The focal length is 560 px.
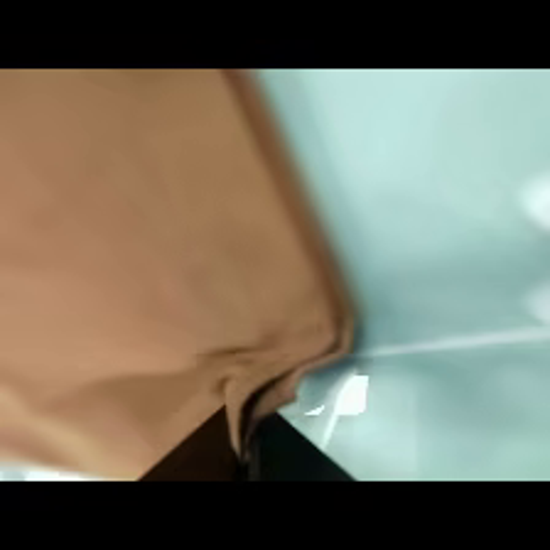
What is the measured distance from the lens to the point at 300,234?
0.15 meters

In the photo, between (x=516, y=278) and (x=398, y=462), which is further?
(x=398, y=462)

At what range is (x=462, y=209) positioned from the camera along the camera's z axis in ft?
0.41

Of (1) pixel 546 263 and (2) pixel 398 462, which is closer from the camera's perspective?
(1) pixel 546 263

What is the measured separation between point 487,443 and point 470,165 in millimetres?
79

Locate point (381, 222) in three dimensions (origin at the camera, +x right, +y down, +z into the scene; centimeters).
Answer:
(3.5, -2.0, 13.7)

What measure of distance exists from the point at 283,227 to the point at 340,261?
18mm

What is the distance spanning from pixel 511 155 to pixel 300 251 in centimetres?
5.7

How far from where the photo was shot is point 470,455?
16.1 cm

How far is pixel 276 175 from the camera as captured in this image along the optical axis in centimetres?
14.5

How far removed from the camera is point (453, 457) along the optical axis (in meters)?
0.17

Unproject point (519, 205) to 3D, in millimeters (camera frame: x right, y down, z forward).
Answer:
(59, -21, 118)

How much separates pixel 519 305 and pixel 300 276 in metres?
0.06

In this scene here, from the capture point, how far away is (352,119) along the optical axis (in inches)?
5.00

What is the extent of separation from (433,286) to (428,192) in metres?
0.03

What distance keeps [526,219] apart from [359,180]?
0.04 metres

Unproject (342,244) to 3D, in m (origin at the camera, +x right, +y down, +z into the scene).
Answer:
(0.027, -0.016, 0.146)

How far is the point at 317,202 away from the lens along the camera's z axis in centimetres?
14.3

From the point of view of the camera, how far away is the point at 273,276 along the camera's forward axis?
163 mm

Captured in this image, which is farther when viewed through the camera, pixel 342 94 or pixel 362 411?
pixel 362 411

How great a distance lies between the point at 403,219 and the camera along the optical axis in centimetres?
13.4
